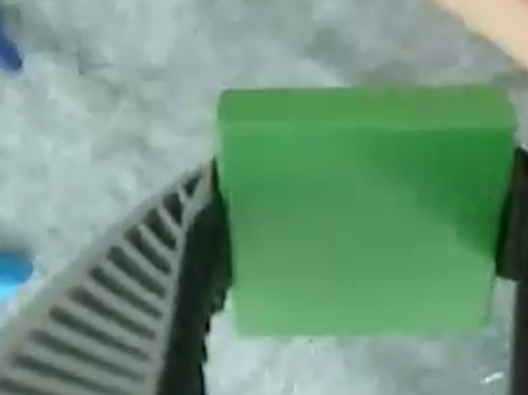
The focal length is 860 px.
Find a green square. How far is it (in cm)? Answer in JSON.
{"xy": [365, 194], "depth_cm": 11.9}
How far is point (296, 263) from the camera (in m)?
0.13
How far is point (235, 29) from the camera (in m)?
0.17
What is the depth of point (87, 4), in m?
0.17
